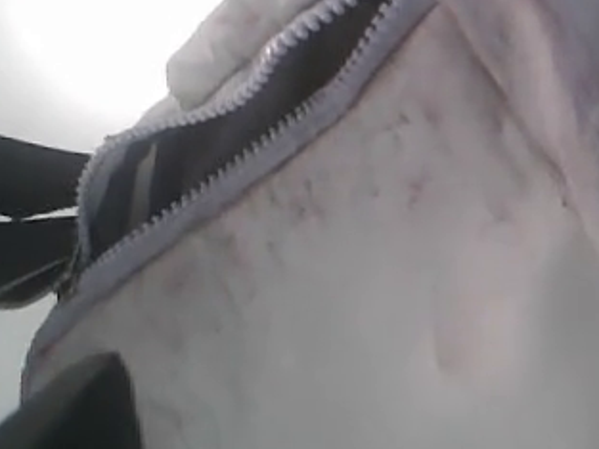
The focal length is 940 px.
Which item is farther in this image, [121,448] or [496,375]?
[496,375]

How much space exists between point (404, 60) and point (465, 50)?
0.67 inches

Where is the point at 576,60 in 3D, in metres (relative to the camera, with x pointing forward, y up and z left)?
(0.187, 0.033, -0.056)

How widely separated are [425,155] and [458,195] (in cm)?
1.2

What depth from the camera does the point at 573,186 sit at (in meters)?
0.19

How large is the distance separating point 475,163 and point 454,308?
37 millimetres

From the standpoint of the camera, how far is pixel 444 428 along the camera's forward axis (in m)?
0.23

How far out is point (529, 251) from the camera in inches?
8.25

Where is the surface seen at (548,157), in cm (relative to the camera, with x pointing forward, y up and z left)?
(19.6, 1.4, -5.3)

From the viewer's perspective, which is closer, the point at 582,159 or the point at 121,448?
the point at 121,448

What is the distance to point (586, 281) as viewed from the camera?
202 millimetres

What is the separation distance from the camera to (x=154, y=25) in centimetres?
53.1

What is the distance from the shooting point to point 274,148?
241mm

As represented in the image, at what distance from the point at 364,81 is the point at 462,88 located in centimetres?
2.6

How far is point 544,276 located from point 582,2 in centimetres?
6.1

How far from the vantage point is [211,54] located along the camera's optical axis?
9.32 inches

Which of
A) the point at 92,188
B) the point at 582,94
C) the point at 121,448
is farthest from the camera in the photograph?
the point at 92,188

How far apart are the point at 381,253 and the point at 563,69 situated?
7.1cm

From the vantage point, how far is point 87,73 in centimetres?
58.2

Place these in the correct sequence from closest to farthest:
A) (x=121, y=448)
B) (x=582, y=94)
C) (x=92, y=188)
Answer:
1. (x=121, y=448)
2. (x=582, y=94)
3. (x=92, y=188)

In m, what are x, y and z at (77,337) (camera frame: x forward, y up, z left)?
(0.279, -0.032, 0.063)

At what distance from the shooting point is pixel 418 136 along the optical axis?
0.22 meters

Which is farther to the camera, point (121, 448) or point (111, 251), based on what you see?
point (111, 251)
